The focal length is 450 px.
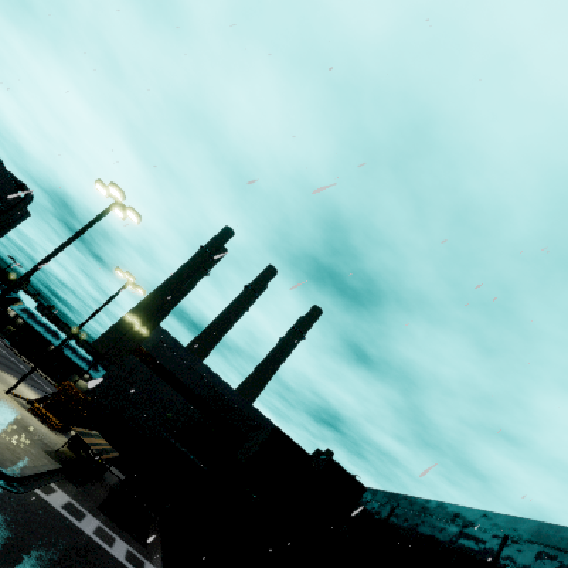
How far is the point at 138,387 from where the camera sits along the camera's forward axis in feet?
128

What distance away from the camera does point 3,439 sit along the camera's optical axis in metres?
16.3

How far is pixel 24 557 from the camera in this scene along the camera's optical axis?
9551 millimetres

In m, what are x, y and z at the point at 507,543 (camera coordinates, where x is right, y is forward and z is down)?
(10.53, 19.81, 12.25)

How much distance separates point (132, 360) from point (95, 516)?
22775mm

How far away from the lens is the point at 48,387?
224ft

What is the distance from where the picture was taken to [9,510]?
11371 millimetres

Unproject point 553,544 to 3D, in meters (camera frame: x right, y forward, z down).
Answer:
(11.27, 17.56, 10.97)

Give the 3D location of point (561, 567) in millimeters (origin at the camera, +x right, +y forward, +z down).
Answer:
(11136, 16725, 11411)

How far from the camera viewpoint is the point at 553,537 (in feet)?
58.4

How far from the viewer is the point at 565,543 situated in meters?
17.1

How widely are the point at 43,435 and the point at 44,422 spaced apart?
172 inches

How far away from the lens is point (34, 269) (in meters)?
19.1

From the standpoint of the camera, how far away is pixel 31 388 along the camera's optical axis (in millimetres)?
42231
